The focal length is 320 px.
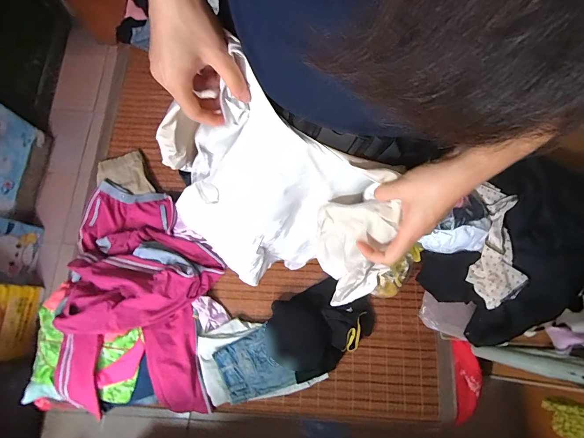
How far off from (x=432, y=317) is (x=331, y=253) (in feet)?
2.630

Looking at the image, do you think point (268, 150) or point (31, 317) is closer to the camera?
point (268, 150)

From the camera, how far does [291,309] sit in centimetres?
114.5

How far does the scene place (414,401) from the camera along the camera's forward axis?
110.9 centimetres

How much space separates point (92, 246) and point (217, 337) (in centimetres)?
59.5

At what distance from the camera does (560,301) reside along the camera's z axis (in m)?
0.994

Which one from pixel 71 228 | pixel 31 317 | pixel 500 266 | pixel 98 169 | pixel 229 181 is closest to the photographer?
pixel 229 181

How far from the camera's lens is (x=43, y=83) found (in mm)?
1812

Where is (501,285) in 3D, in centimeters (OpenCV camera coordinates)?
(67.2, 21.4, 103.6)

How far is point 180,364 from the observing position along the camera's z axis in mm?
1111

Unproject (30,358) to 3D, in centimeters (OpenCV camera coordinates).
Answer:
(-109.3, 58.4, 135.1)

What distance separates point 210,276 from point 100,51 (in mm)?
1530

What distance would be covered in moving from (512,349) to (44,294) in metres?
2.088

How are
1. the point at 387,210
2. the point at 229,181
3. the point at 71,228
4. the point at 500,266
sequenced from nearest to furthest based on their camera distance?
the point at 387,210 → the point at 229,181 → the point at 500,266 → the point at 71,228

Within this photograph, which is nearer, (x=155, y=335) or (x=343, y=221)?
(x=343, y=221)

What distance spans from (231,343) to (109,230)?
636 millimetres

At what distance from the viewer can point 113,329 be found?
1.067 metres

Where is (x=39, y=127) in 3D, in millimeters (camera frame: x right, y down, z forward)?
(-1355, -490, 1734)

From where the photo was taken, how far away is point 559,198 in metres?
1.074

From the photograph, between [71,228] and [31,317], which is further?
[71,228]

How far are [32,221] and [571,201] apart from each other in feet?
7.732

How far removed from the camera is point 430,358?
113.9 centimetres

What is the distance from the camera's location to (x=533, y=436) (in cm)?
139.8
